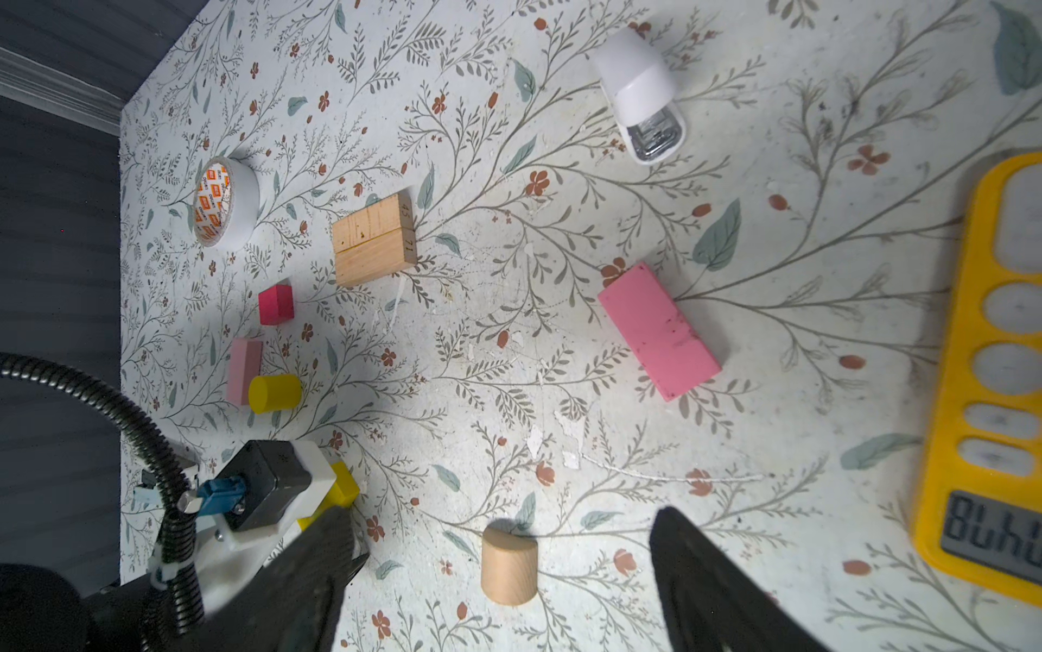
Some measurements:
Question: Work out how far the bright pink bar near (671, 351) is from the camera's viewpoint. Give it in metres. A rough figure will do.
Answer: It's 0.17 m away.

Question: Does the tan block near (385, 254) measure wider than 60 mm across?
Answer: no

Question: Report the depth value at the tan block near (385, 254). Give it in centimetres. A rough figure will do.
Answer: Estimated at 27 cm.

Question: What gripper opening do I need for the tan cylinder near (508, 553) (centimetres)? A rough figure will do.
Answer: 3 cm wide.

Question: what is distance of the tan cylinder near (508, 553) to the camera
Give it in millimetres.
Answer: It's roughly 208 mm from the lens.

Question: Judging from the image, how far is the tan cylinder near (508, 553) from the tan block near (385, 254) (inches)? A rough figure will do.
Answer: roughly 8 in

